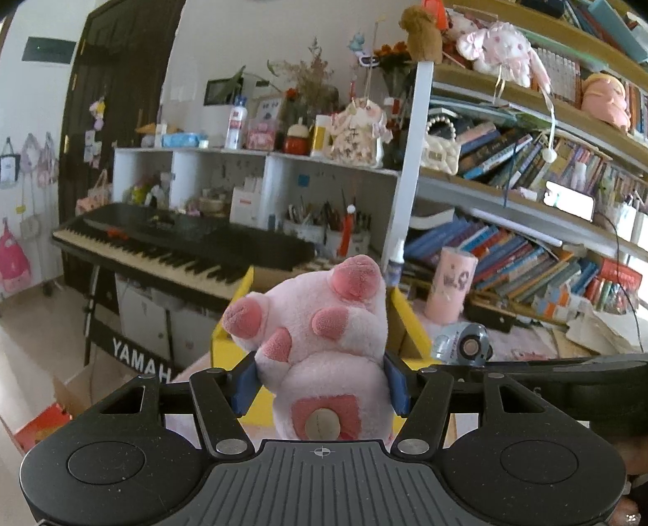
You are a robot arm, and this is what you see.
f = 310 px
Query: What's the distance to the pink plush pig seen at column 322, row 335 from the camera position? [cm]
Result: Its depth is about 12.4 cm.
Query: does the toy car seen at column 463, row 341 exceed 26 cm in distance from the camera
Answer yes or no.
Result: no
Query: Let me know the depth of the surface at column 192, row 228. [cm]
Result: It's 89.6 cm away.
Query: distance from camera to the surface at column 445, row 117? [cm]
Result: The depth is 69.8 cm.
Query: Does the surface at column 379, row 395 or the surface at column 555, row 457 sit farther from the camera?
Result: The surface at column 379, row 395 is deeper.
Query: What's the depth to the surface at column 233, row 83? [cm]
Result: 103.4 cm.
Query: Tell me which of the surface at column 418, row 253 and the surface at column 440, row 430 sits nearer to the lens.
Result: I'd say the surface at column 440, row 430.
